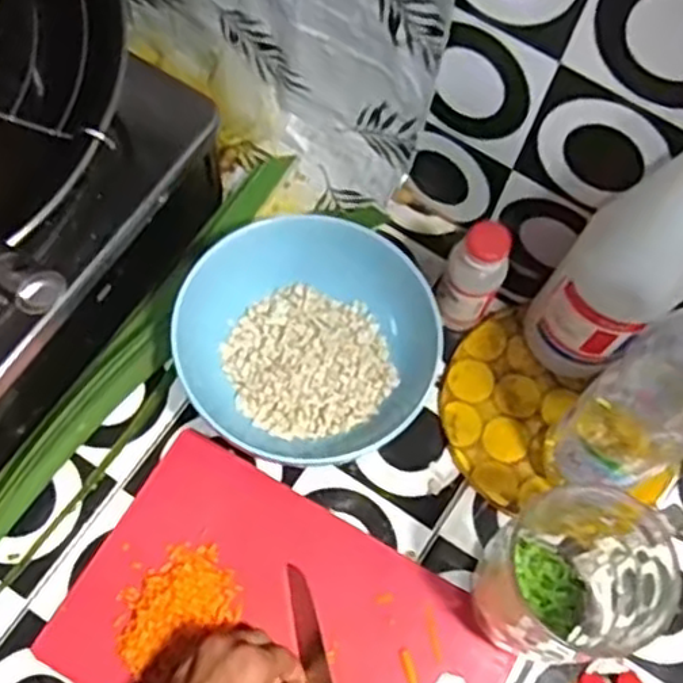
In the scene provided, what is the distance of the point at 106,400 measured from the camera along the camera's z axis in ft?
1.853

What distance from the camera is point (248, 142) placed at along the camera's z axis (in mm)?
677

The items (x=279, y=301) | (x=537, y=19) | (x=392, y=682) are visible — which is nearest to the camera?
(x=537, y=19)

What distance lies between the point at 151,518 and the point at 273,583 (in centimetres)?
9.5

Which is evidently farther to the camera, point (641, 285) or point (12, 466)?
point (12, 466)

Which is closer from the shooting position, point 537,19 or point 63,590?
point 537,19

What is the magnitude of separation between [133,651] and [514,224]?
404mm

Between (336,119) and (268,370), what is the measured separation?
0.202m

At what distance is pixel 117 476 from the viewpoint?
571 millimetres

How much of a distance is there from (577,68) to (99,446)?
0.389 metres

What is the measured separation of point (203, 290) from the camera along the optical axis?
0.568 m

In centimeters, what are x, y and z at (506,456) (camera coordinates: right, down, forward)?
(11.6, 8.2, 58.6)

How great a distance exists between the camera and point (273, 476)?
0.578m

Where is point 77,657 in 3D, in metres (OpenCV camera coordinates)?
(-0.171, 0.206, 0.515)

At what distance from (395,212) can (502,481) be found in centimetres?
22.5

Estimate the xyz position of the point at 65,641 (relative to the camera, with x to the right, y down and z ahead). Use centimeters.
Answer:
(-18.1, 19.7, 52.0)

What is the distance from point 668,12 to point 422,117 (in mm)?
188

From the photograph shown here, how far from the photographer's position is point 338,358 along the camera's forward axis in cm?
57.8

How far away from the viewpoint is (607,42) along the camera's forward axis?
0.462m

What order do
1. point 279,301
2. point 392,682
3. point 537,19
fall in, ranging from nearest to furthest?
point 537,19 < point 392,682 < point 279,301

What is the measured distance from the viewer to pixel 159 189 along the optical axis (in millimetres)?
531

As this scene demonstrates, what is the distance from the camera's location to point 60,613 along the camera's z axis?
52.8 centimetres

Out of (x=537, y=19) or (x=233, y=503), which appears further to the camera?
(x=233, y=503)
